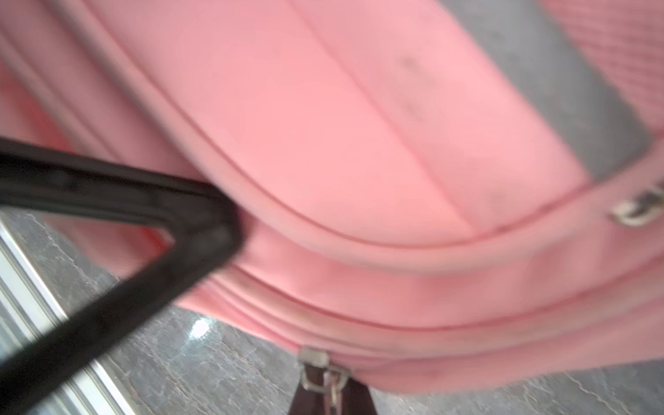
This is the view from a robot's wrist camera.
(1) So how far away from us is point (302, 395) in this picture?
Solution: 8 cm
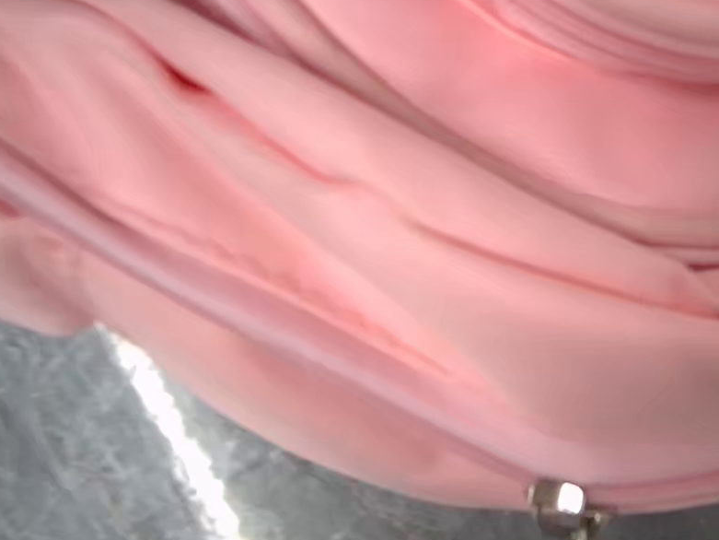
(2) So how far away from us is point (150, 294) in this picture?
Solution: 11 cm
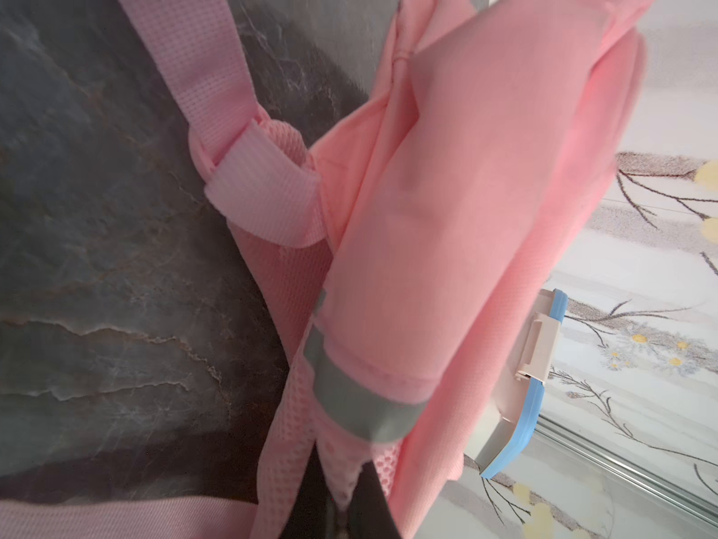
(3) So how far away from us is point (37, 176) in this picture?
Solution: 7 cm
